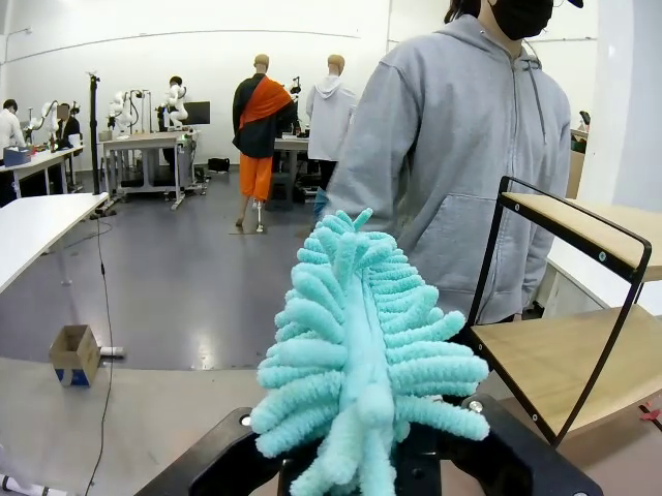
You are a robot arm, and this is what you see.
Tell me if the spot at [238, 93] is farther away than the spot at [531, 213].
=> yes
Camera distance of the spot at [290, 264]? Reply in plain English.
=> 2.99 metres from the camera.
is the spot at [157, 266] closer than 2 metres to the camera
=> no
